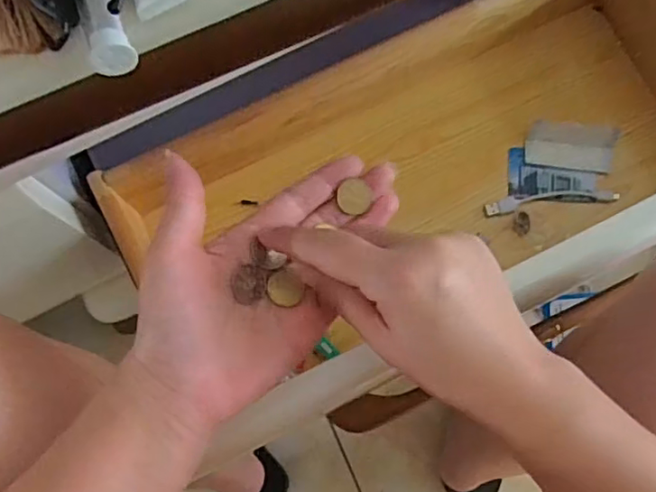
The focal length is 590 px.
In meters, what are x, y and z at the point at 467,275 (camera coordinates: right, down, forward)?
(0.066, 0.015, 0.274)

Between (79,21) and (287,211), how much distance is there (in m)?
0.15

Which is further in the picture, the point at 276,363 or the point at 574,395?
the point at 276,363

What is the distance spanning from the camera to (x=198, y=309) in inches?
11.05

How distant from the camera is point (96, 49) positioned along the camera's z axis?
32.3 cm

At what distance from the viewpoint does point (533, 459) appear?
263mm

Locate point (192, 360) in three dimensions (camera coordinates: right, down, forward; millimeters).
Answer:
(-64, 55, 276)

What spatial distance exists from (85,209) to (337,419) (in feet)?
0.95

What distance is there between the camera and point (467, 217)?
563 millimetres

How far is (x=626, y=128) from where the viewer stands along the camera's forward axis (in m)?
0.57

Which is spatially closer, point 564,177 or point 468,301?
point 468,301

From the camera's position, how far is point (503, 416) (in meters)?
0.26

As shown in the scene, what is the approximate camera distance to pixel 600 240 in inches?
15.33

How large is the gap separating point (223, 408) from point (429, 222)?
1.115 feet

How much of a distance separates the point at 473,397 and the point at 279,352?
0.10m

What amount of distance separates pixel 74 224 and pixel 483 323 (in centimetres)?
37.3

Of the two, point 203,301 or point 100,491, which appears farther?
point 203,301

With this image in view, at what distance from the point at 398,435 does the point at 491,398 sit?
19.22 inches

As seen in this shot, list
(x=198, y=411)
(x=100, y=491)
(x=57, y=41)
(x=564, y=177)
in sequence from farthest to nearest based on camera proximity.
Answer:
(x=564, y=177)
(x=57, y=41)
(x=198, y=411)
(x=100, y=491)

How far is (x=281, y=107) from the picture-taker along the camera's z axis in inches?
21.67

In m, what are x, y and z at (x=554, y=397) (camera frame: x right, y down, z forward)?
(0.107, 0.072, 0.266)

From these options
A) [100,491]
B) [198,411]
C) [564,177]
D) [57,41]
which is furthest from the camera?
[564,177]

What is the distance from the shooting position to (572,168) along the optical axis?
1.858ft
